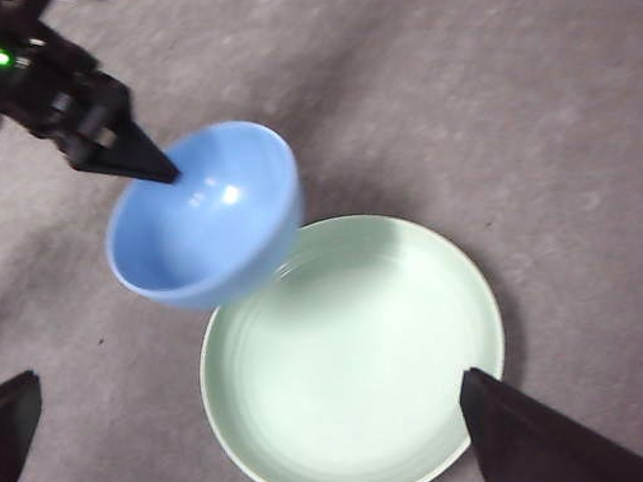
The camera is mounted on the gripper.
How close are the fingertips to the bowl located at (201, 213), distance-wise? ~0.309m
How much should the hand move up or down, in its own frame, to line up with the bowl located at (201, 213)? down: 0.056m
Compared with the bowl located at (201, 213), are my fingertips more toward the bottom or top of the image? bottom
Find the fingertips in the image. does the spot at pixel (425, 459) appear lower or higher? lower
